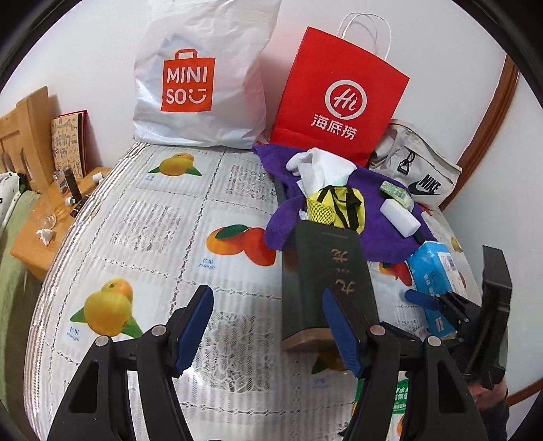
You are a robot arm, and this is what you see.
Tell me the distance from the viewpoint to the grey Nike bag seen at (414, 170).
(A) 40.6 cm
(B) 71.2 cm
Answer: A
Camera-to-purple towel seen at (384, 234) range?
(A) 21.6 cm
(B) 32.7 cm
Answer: B
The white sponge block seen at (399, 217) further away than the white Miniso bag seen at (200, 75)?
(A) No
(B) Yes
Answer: B
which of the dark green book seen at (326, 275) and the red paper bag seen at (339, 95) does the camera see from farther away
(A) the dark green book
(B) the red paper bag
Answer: B
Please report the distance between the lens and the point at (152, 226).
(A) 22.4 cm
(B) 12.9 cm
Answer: A
